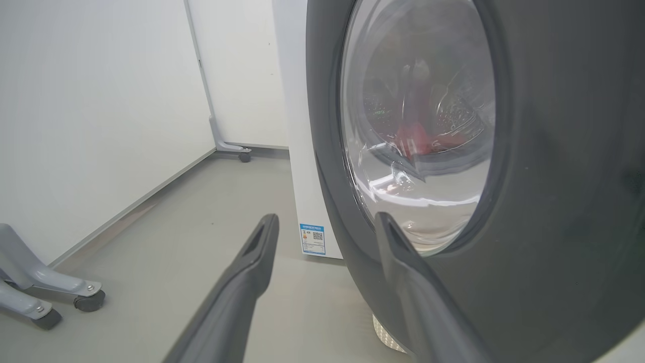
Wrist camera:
How far from the camera would you say the surface at <185, 318> is? A rough figure will do. Write numbers in words. eighteen inches
How far from the camera would you say the surface at <164, 309> is? A rough figure will do. Write numbers in words. eighteen inches
How far does the camera sit from the surface at <138, 324>? A rough figure will do. Write numbers in words. seventeen inches
Camera-to-surface at <117, 329> range? A rough figure will do. Write numbers in words. sixteen inches
What is the direct line distance between the surface at <117, 329> and the surface at <177, 287>? A rough figure will do. Write numbers in words. four inches
